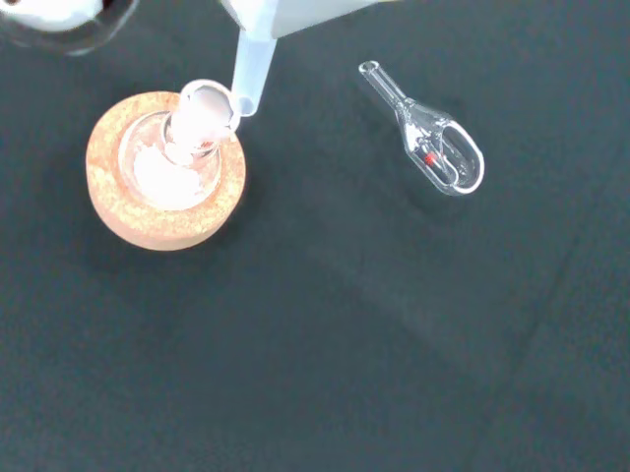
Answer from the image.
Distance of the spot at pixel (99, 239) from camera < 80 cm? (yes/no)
Yes.
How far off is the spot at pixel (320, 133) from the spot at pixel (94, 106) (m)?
I'd say 0.13 m.
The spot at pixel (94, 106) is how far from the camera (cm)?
The camera is 33 cm from the spot at pixel (94, 106).
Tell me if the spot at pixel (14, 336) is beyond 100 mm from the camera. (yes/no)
Yes.
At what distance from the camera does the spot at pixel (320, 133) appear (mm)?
Looks like 375 mm.
